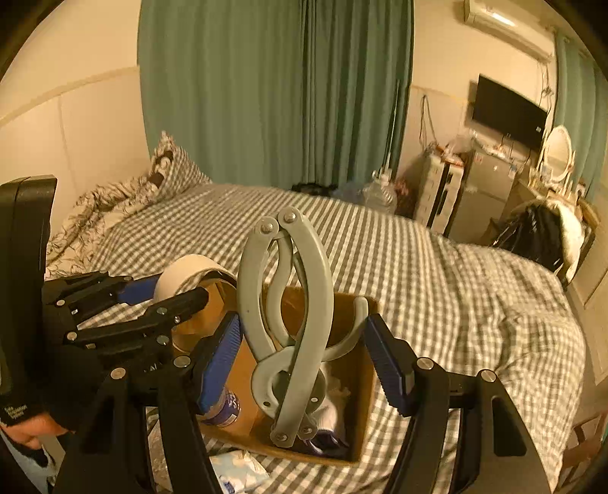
1. Which sits closer to the camera, the point at (x=246, y=296) or the point at (x=378, y=166), in this frame?
The point at (x=246, y=296).
2. How far do you reckon the point at (x=224, y=177) is from the point at (x=260, y=396)? Use metres. Round it.
Around 1.4 m.
3. What's the camera depth reading for the point at (x=260, y=396)? Use metres. Round it.
Around 0.1 m.
4. Give the depth of the point at (x=263, y=178) relative to the camera. Use metres. Round it.
Around 1.7 m.
5. Find the depth of the point at (x=224, y=177). Use metres. Round it.
Around 1.3 m.
6. Given 1 m, is the point at (x=379, y=115) nearer the camera than that?
No.
